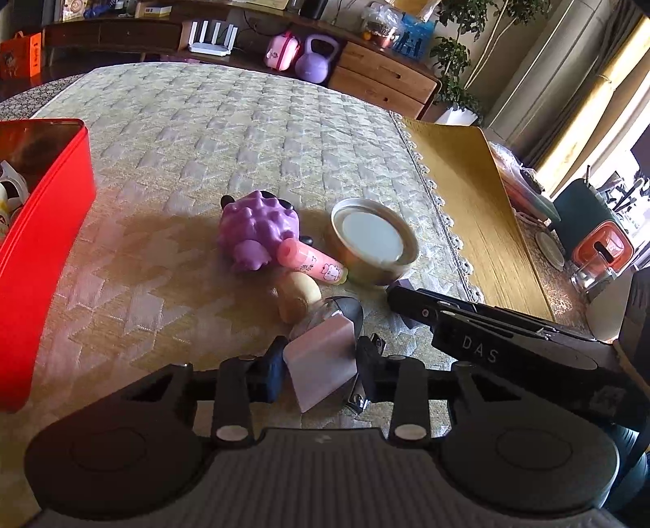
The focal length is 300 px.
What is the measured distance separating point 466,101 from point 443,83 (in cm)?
15.9

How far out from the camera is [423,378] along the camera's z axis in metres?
0.08

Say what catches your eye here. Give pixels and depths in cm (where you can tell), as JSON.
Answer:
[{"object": "pink tube", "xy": [313, 264], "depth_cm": 17.9}, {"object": "yellow mat", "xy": [467, 195], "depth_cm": 40.7}, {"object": "pale lilac block", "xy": [323, 362], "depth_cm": 13.1}, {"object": "round tin lid", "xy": [376, 242], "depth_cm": 22.8}, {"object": "orange-lidded jar", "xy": [603, 249]}, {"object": "purple spiky toy", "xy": [256, 234], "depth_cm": 16.8}]

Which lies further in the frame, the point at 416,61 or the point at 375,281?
the point at 416,61

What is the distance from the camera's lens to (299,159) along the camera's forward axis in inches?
11.66

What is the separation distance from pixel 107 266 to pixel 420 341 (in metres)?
0.22

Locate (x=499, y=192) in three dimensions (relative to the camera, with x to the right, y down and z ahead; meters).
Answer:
(0.292, -0.129, 0.428)

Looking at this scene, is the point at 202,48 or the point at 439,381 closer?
the point at 439,381

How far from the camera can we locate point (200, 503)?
0.04m

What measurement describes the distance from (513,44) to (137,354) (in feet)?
6.45

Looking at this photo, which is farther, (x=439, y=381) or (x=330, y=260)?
(x=330, y=260)

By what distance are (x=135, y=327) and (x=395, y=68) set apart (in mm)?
1554

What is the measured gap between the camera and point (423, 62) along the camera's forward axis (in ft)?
4.58

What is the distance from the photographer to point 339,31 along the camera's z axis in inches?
47.06

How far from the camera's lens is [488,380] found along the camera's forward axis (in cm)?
7.8

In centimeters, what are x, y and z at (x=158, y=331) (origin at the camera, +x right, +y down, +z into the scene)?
(-9.2, 3.4, 15.1)

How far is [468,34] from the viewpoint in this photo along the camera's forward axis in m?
1.11

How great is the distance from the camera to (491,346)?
11.2 cm
